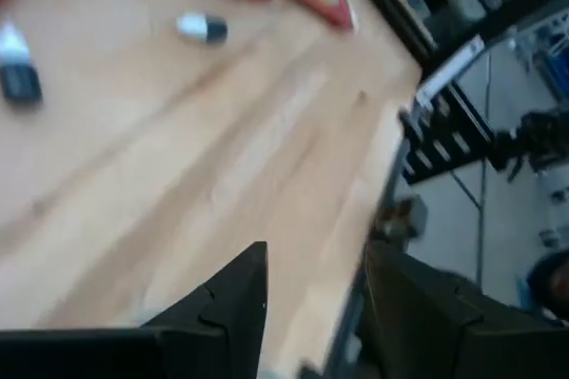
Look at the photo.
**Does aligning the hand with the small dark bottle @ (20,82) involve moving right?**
No

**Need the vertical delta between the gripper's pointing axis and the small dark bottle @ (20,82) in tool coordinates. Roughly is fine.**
5 cm up

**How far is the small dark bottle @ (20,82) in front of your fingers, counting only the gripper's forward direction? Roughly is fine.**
About 10 cm

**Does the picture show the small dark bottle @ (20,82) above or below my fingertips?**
Above

